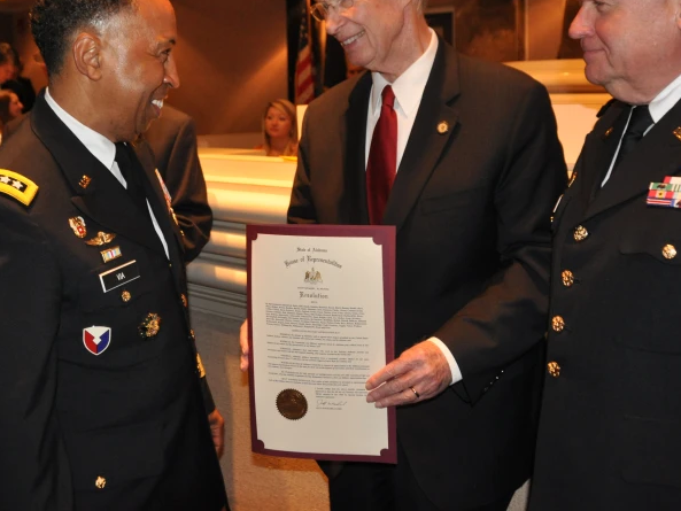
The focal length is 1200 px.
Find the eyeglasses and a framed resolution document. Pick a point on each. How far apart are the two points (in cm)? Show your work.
Eyeglasses: at (339, 0), depth ≈ 201.7 cm
Framed resolution document: at (319, 340), depth ≈ 186.2 cm
Offset across the image ≈ 55.4 cm
Depth offset = 201.7 - 186.2 = 15.5 cm
Distance = √(offset across the image² + depth offset²) = √(55.4² + 15.5²) = 57.5 cm
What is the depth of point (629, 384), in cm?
166.0
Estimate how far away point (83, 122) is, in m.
1.829
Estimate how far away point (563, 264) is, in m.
1.748
